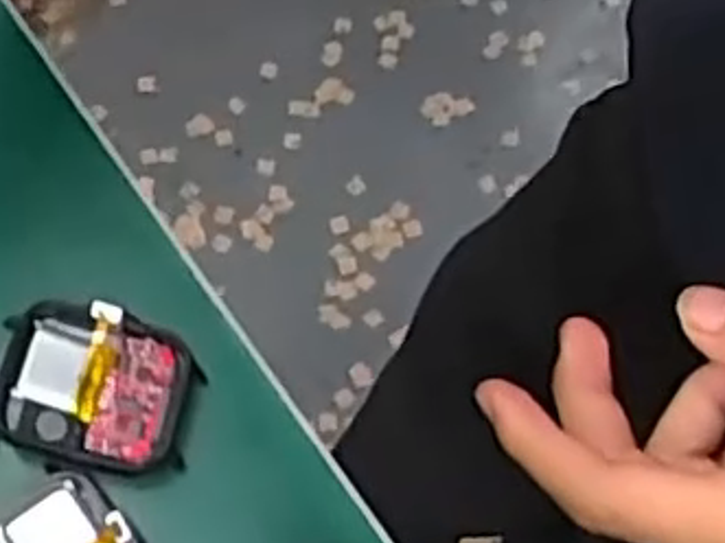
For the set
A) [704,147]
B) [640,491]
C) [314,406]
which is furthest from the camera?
[314,406]

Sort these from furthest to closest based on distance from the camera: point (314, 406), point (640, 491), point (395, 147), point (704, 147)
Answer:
point (395, 147), point (314, 406), point (704, 147), point (640, 491)

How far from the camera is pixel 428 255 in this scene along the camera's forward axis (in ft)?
3.551

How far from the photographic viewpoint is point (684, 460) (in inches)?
14.05

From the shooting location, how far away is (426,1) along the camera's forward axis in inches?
46.90

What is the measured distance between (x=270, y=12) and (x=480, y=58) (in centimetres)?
20.3

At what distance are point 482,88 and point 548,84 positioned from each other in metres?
0.060

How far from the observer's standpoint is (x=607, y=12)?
1.173m

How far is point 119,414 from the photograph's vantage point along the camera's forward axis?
0.287 metres

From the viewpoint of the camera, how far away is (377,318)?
3.459 feet

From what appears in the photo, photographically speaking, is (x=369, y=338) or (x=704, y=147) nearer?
(x=704, y=147)

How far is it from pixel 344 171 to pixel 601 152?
2.041 feet

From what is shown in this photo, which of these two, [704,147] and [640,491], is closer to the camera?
[640,491]

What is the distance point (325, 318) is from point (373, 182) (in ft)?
0.448

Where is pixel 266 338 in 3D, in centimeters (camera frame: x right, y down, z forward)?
(-8.1, 5.6, 103.7)

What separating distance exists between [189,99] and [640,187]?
711 mm

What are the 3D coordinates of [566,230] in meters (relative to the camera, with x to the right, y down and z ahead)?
(0.079, -0.016, 0.490)

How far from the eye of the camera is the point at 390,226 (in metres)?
1.088

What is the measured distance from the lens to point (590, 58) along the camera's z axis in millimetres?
1171

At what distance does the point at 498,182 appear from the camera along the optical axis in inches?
43.69

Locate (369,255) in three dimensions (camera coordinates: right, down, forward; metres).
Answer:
(0.005, -0.014, 1.076)

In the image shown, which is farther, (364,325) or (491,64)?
(491,64)

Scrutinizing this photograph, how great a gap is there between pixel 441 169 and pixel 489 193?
4.8 cm
